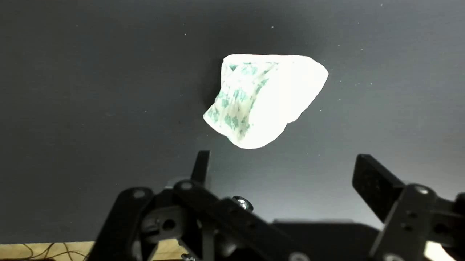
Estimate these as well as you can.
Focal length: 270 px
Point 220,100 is 4.6 cm above the work surface.
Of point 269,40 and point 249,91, point 249,91 is higher.
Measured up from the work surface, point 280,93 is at 8.5 cm.
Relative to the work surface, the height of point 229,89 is 4.7 cm.
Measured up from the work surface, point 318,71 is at 2.3 cm.
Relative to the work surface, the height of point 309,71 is 2.6 cm.
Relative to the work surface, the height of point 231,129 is 7.8 cm.
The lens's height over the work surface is 38.4 cm.
